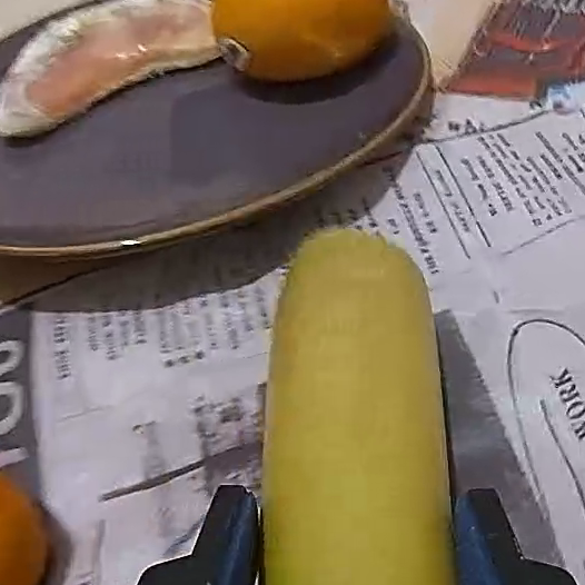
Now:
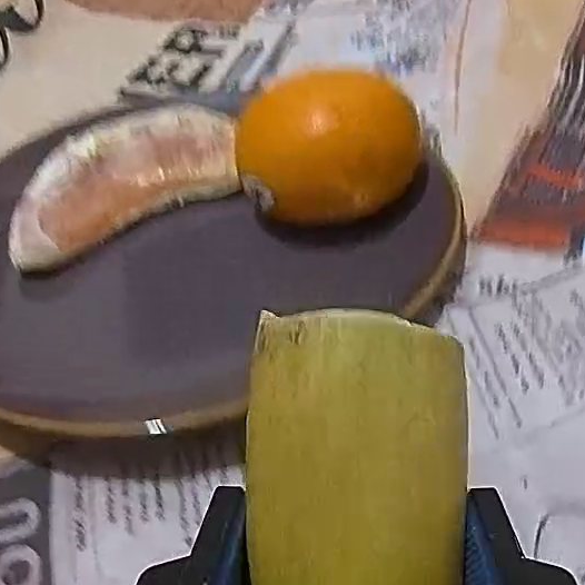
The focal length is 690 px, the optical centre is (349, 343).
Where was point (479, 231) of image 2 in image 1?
[447, 84]
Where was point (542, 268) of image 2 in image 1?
[508, 112]
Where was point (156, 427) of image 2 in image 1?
[139, 244]
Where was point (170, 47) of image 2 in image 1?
out of view
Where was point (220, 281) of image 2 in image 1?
[199, 135]
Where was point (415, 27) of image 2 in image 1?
out of view
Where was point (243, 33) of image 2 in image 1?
out of view
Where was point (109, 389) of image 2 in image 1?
[92, 226]
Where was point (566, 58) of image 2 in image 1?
out of view
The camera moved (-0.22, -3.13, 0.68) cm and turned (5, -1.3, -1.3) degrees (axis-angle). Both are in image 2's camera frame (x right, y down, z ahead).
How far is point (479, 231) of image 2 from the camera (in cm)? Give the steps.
In image 1: (447, 84)
Lens distortion: too large to triangulate
Depth by eye ≈ 22.4 cm
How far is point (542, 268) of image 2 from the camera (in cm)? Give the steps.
In image 1: (508, 112)
Lens distortion: too large to triangulate
Depth by eye ≈ 21.0 cm
